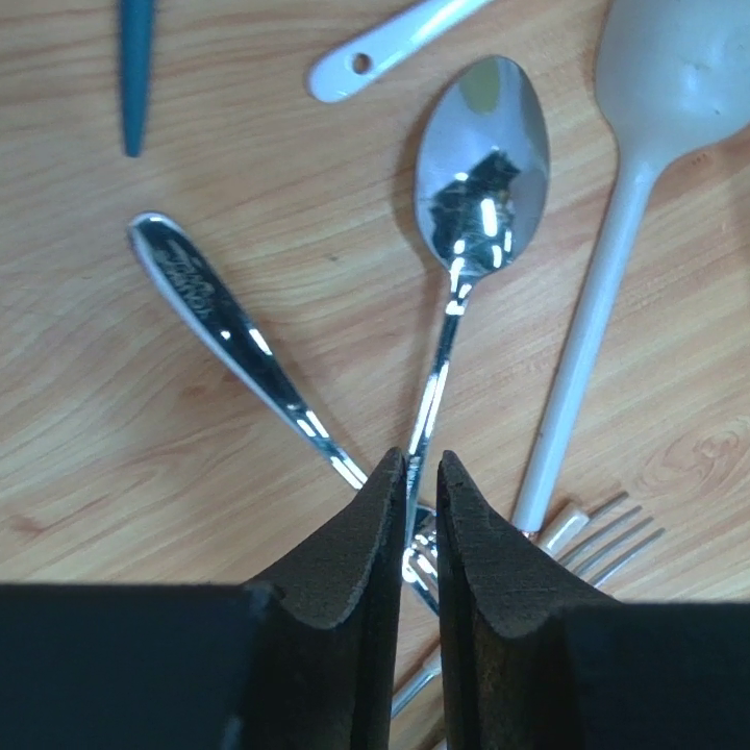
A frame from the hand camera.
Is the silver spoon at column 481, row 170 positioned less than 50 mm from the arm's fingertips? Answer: no
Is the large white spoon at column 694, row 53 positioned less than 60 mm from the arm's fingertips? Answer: no
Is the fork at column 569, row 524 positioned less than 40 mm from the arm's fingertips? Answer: no
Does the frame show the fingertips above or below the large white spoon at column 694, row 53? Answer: below
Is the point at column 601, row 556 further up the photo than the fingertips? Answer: no
